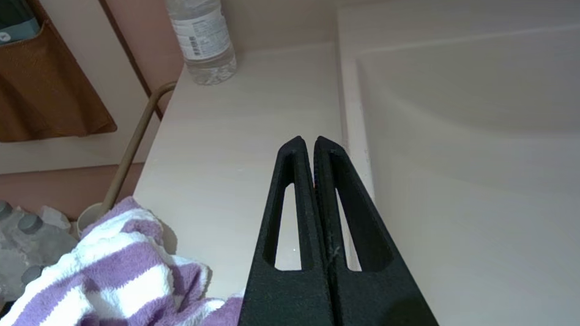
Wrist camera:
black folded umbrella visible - False.
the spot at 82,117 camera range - 65.2 cm.
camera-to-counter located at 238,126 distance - 46.7 cm.
